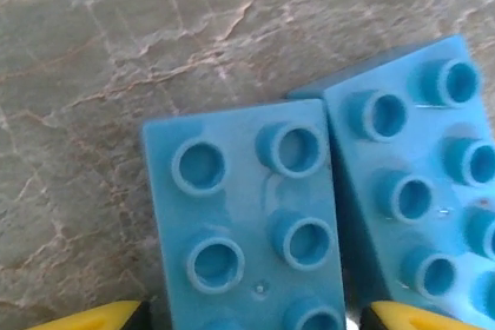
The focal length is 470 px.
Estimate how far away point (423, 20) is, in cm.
10.7
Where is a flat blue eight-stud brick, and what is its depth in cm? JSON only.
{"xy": [255, 257], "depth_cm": 8.0}
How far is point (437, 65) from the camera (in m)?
0.083
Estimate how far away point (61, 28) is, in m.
0.086
